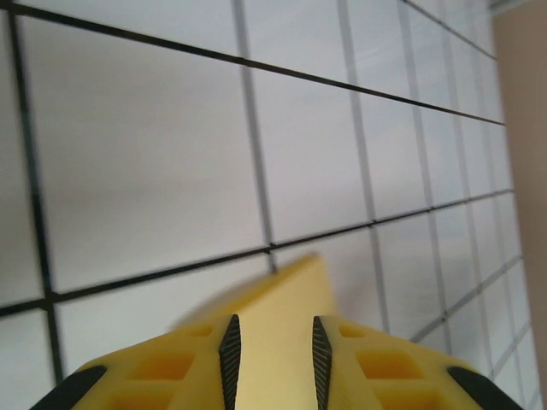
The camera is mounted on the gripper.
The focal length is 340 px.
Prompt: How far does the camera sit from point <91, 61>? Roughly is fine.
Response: Close to 128 mm.

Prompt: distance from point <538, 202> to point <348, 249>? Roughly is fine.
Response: It comes to 478 mm.

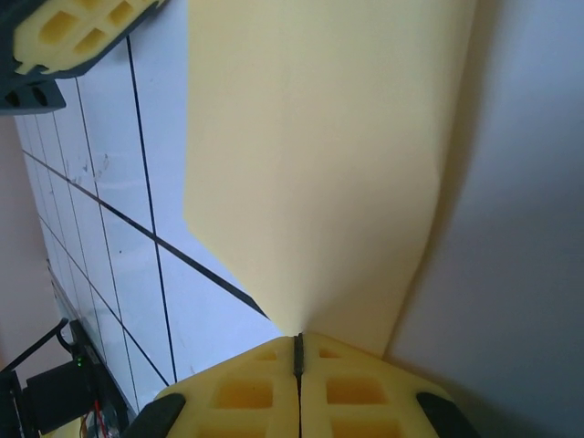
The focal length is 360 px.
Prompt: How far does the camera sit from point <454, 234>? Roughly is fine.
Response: Close to 62 mm.

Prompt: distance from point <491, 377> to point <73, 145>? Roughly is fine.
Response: It comes to 298 mm.

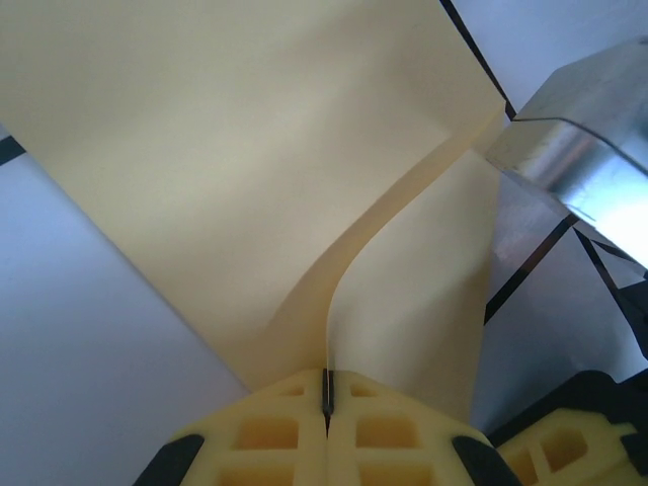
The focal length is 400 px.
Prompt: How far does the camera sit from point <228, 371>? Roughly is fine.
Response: Close to 89 mm.

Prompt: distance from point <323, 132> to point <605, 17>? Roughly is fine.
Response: It comes to 127 mm.

